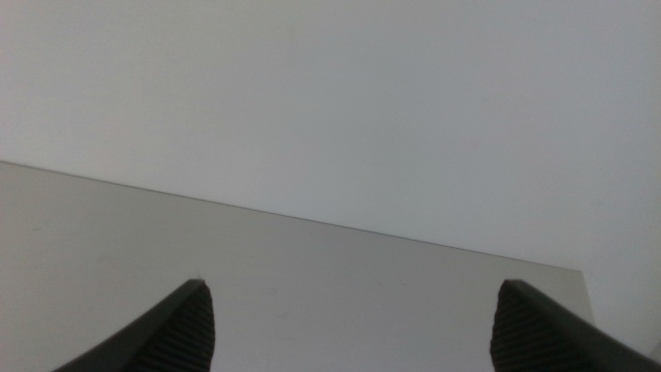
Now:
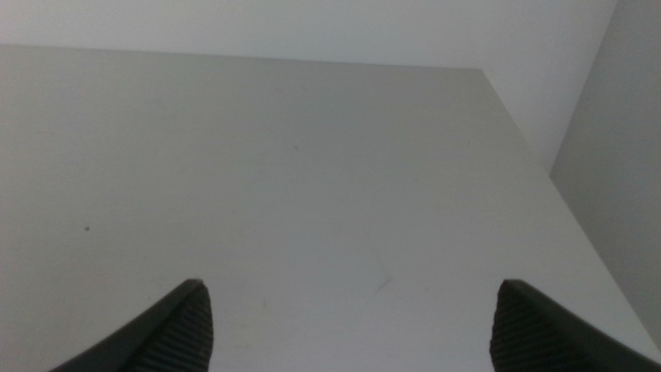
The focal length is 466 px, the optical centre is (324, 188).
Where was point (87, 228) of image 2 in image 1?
out of view
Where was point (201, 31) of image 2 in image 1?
[323, 203]
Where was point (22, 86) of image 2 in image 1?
[171, 254]
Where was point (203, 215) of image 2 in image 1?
out of view
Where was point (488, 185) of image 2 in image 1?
out of view
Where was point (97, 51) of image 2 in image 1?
[231, 205]
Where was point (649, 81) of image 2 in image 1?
out of view
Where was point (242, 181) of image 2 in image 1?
out of view
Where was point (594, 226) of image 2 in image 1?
out of view
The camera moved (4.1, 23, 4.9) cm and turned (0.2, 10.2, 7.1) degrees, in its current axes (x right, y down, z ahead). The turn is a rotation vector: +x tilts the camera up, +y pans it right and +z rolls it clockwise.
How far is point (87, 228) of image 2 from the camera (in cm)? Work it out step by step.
Same point in image 1: out of view, so can't triangulate
Depth: about 33.6 cm
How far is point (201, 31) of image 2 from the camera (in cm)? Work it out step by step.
Same point in image 1: (323, 203)
Lens distortion: small
Corrected for the turn = (323, 203) rotated by (-0.2, -10.2, -7.1) degrees = (241, 210)
Parallax in y = 210 - 31 = 179 px
Pixels from centre = 210 - 188 = 22 px
Depth = (focal length * move down - pixels from centre * move ahead) / parallax = (466 * 23 - 22 * 4.9) / 179 = (10718 - 107.8) / 179 = 10610.2 / 179 = 59.3 cm
